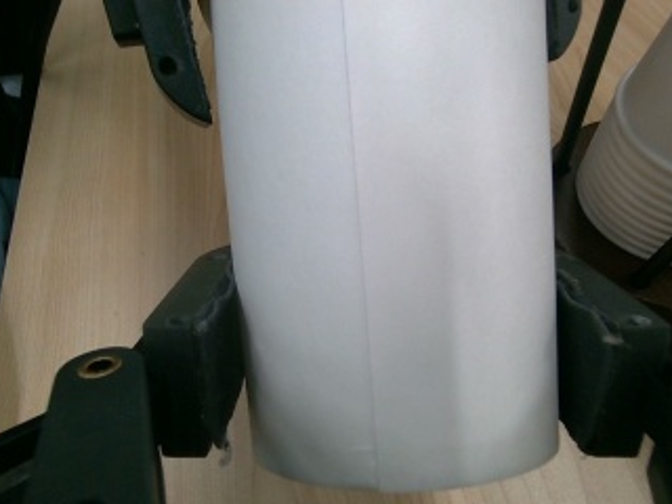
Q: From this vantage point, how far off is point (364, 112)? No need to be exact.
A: The z-distance from the camera to point (364, 112) is 0.07 m.
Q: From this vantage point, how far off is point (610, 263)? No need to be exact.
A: The z-distance from the camera to point (610, 263) is 0.19 m.
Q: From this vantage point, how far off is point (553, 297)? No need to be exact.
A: The z-distance from the camera to point (553, 297) is 0.08 m.
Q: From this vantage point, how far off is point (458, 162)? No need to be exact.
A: The z-distance from the camera to point (458, 162) is 0.07 m.
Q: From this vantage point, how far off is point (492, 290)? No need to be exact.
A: The z-distance from the camera to point (492, 290) is 0.07 m.
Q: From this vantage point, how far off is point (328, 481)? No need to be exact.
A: The z-distance from the camera to point (328, 481) is 0.07 m.
